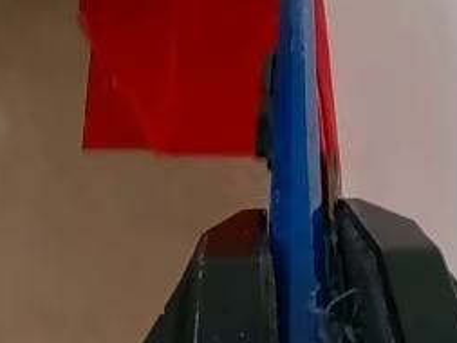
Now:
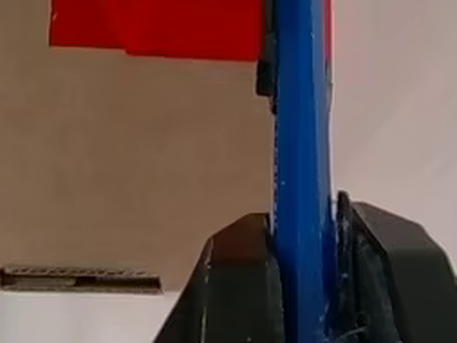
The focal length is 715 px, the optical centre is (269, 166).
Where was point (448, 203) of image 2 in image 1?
hidden
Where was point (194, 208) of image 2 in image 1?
hidden
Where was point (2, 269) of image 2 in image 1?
out of view
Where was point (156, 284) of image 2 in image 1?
out of view
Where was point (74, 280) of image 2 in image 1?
out of view
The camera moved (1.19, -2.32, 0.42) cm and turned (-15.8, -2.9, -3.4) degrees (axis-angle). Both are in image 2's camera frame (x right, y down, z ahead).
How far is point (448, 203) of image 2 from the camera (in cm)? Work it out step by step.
Match in image 1: hidden, so can't triangulate
Depth ≈ 20.5 cm
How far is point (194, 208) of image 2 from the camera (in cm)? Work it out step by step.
Match in image 1: hidden, so can't triangulate
Depth ≈ 14.4 cm
